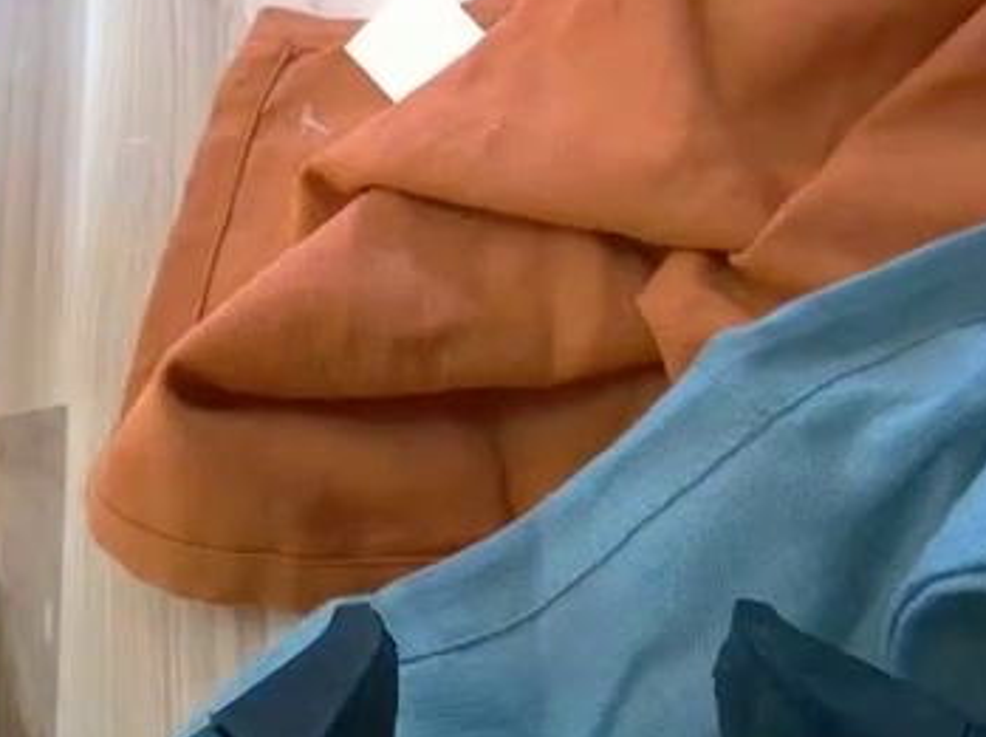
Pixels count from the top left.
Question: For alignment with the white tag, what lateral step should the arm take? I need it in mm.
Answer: Left by 23 mm

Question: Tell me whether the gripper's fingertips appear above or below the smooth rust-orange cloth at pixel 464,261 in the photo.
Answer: Below

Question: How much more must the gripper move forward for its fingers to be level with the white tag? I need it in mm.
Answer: 163 mm

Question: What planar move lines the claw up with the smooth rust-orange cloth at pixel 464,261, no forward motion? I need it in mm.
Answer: Left by 11 mm; up by 37 mm

